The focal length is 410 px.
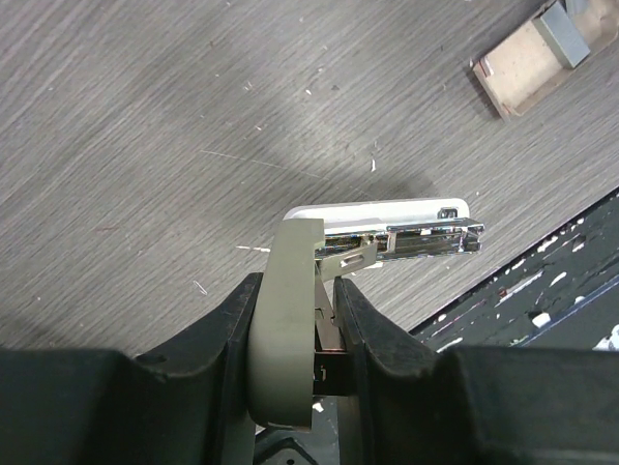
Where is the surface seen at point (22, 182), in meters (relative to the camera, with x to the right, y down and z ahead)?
(-0.164, -0.028, 0.227)

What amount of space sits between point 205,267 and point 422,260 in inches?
5.61

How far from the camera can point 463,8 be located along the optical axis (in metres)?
0.224

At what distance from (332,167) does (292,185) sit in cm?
2.7

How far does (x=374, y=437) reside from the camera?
0.065 m

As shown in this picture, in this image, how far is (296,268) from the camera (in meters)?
0.129

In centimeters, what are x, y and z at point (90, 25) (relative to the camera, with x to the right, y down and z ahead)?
(-11.2, -10.6, 20.6)

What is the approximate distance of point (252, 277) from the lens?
138mm

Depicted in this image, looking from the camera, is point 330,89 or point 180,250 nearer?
point 330,89

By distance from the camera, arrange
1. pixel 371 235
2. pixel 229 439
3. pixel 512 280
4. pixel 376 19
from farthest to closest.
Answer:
pixel 512 280, pixel 376 19, pixel 371 235, pixel 229 439

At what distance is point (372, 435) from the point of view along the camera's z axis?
0.065m

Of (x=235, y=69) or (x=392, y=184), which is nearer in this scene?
(x=235, y=69)

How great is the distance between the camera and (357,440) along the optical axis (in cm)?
7.3

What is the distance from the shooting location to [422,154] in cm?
24.9

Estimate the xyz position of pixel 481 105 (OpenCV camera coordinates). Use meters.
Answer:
(0.102, -0.076, 0.243)

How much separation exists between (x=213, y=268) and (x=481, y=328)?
7.71 inches

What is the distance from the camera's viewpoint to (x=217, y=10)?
0.210m

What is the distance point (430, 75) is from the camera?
233mm

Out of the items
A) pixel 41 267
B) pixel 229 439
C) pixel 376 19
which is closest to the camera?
pixel 229 439

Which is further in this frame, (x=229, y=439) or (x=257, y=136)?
(x=257, y=136)

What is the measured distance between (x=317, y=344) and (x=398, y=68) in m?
0.180

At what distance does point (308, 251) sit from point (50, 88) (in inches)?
6.95

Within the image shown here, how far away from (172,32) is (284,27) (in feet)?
0.193
